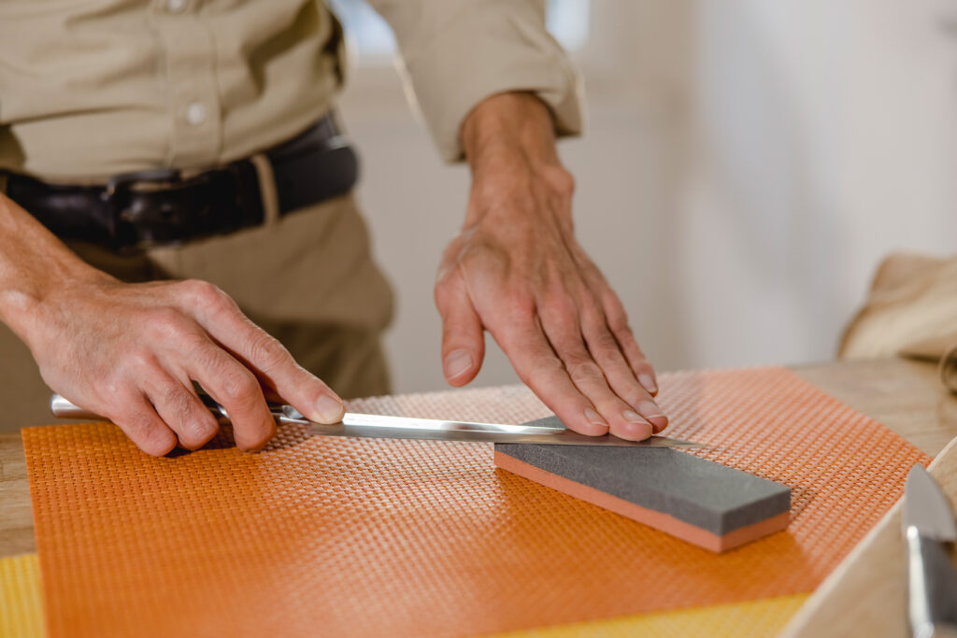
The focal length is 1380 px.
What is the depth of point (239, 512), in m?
0.683
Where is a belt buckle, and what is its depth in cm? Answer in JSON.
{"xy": [122, 202], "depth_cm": 87.5}
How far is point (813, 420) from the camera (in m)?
0.795
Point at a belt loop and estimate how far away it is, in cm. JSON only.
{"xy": [266, 189], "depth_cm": 93.3}
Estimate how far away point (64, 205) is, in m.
0.871
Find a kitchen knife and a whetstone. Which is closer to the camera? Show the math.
Kitchen knife: at (413, 428), depth ~ 74.9 cm
Whetstone: at (659, 488), depth ~ 65.8 cm
Comparison: 65.8 < 74.9
Answer: whetstone
